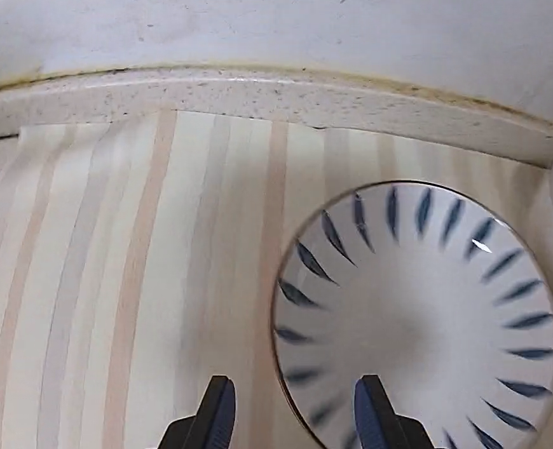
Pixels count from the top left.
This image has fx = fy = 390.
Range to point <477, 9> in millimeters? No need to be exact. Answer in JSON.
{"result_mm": 192}
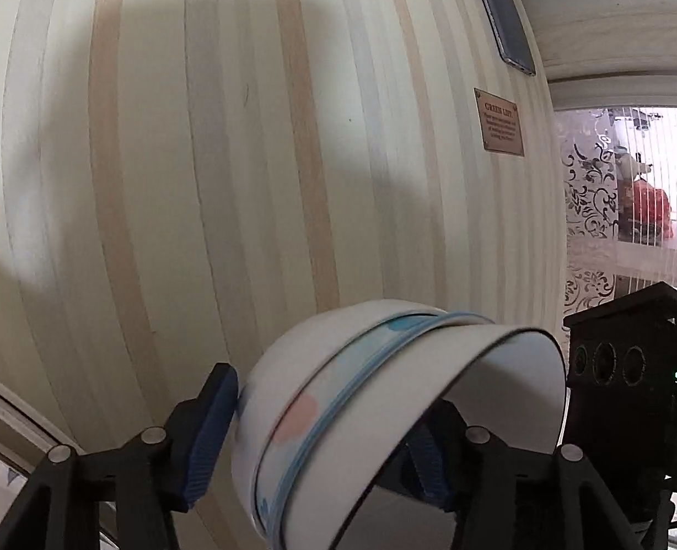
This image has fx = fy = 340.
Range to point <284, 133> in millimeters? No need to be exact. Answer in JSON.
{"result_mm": 131}
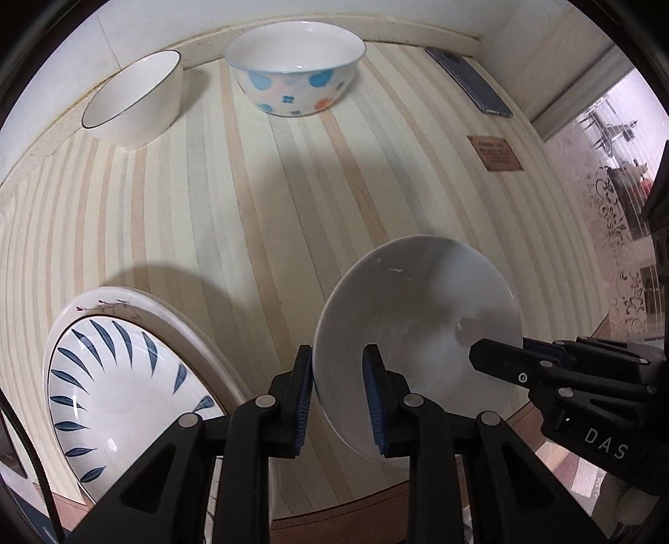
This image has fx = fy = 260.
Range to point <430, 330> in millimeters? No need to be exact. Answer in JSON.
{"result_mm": 136}
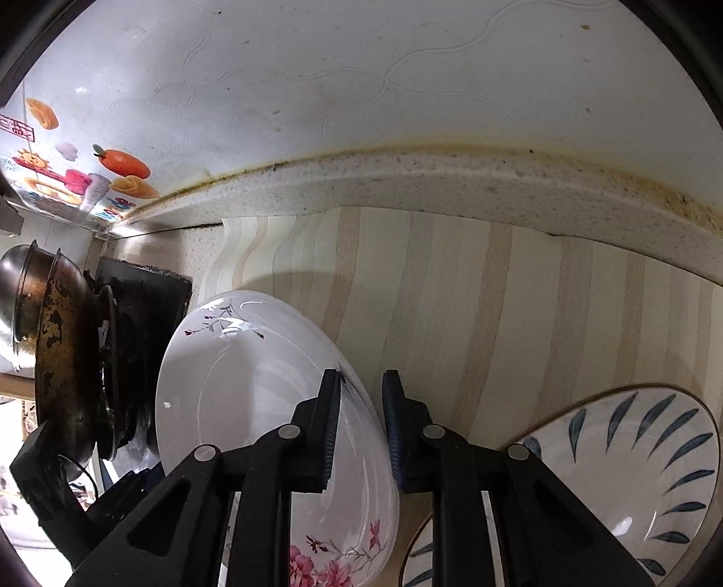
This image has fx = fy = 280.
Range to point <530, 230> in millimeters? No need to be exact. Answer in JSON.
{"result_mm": 111}
